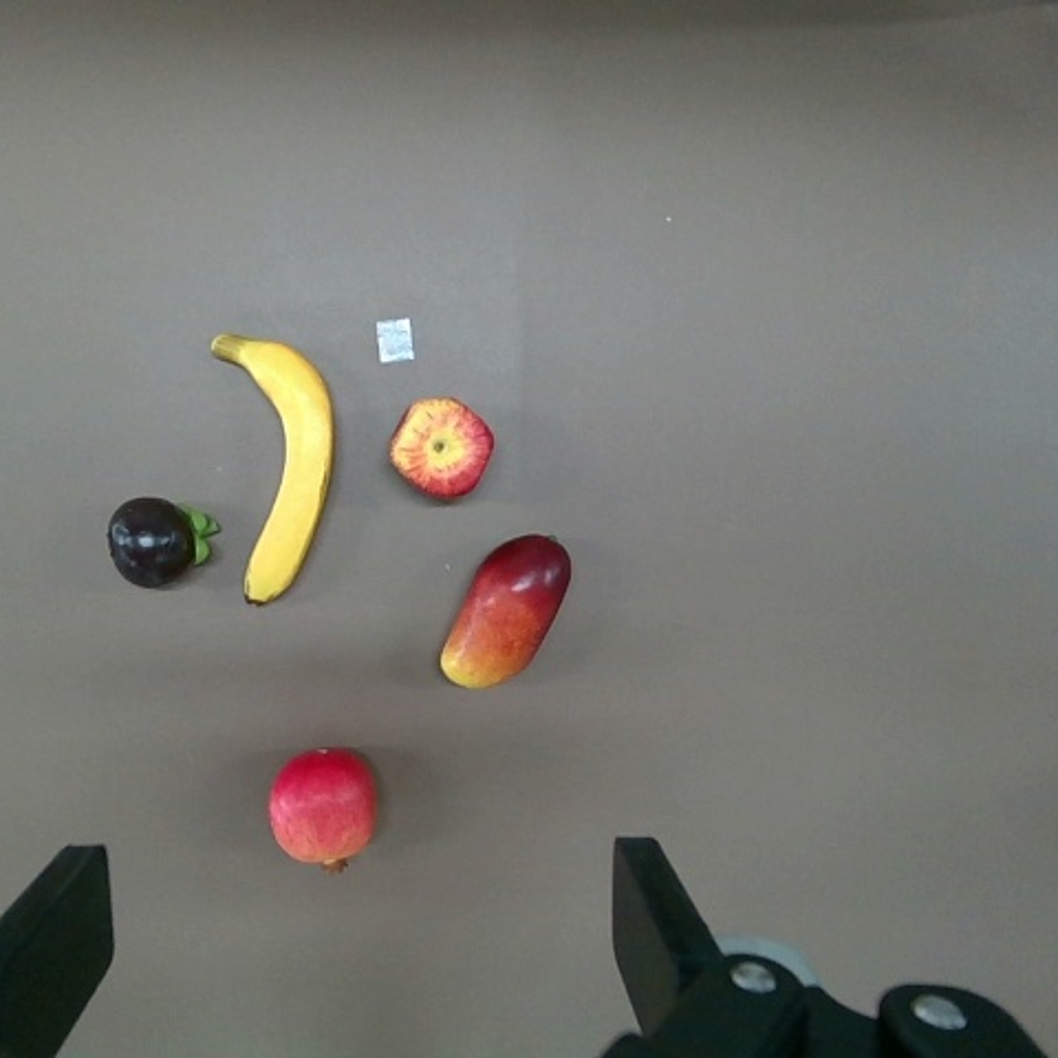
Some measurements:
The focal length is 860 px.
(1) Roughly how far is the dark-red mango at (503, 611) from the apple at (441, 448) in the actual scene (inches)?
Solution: 4.7 inches.
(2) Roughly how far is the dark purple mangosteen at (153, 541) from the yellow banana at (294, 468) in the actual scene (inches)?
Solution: 4.2 inches.
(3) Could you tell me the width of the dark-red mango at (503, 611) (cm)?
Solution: 6.4 centimetres.
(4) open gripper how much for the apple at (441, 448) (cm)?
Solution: 6.6 centimetres.
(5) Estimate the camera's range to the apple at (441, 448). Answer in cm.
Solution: 56.4 centimetres.
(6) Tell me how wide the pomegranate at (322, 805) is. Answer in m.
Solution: 0.075 metres.
